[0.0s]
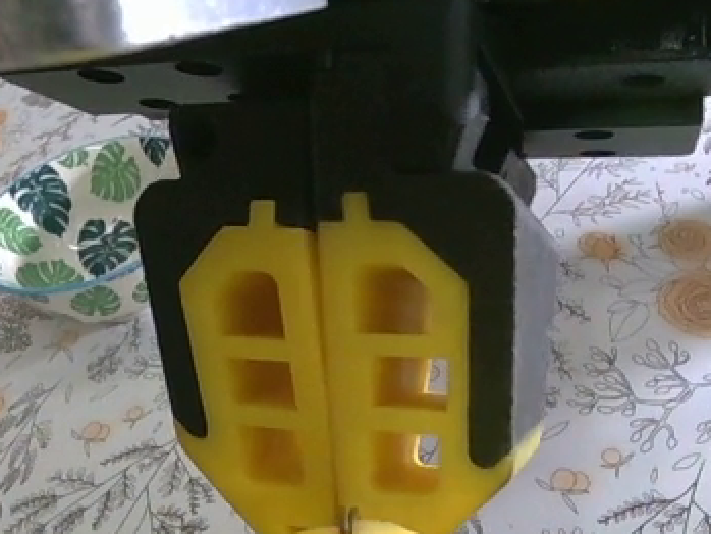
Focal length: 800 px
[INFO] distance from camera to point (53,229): 42.3 centimetres
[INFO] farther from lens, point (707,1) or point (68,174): point (68,174)
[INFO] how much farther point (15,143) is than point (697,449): 27.9 centimetres
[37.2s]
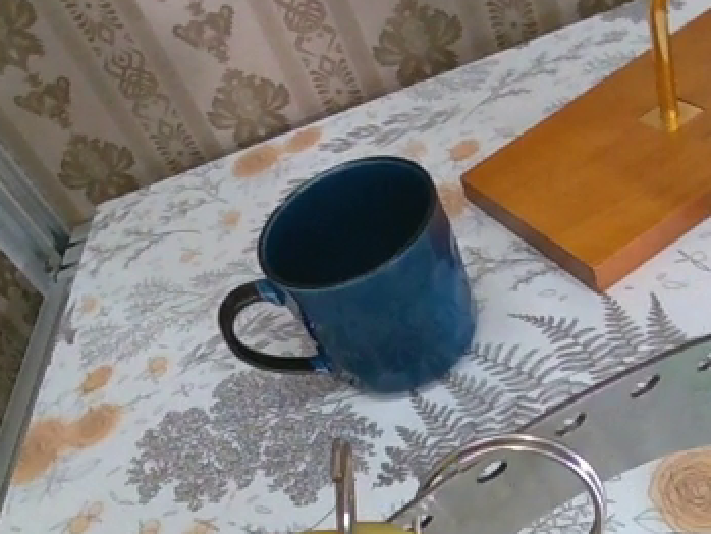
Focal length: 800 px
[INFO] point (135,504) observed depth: 40.7 centimetres
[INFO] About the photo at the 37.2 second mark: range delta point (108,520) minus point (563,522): 9.0 centimetres
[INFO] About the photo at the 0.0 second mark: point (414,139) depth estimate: 9.8 centimetres
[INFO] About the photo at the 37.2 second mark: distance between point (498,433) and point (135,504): 19.1 centimetres
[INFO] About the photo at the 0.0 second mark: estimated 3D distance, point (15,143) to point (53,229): 18.2 centimetres
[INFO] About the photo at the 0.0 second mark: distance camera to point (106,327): 39.9 centimetres
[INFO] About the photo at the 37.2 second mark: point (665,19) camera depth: 40.1 centimetres
